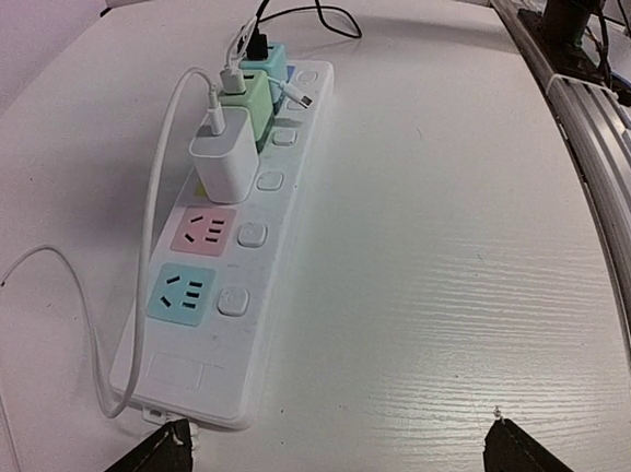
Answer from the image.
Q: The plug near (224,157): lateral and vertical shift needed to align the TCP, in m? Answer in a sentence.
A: Move 0.060 m to the left and 0.055 m up.
